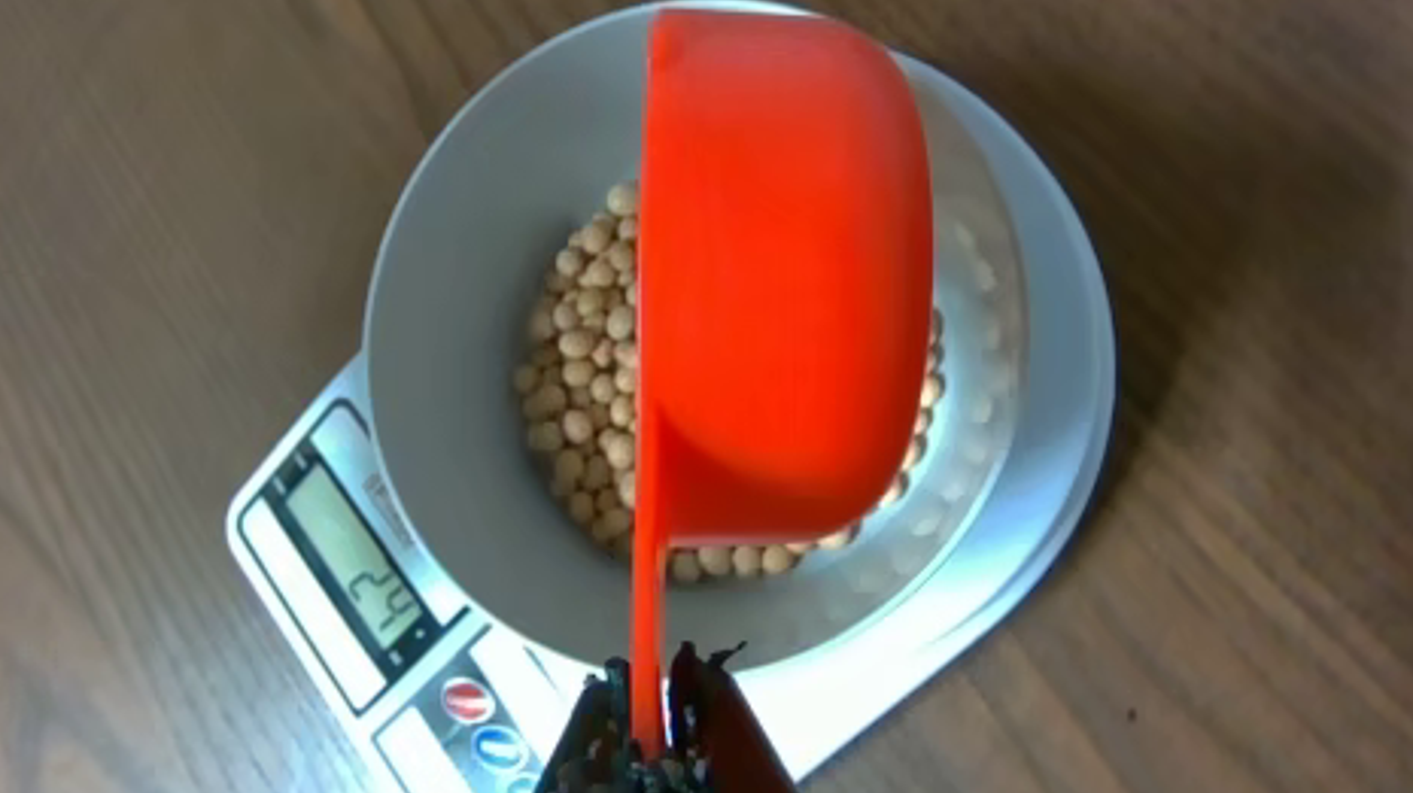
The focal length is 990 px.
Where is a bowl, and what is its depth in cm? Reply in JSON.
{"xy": [530, 153], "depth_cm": 19.8}
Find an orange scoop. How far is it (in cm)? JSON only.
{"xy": [785, 180], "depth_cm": 9.6}
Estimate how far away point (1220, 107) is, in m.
0.219
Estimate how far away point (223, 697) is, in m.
0.294
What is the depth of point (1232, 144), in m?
0.218
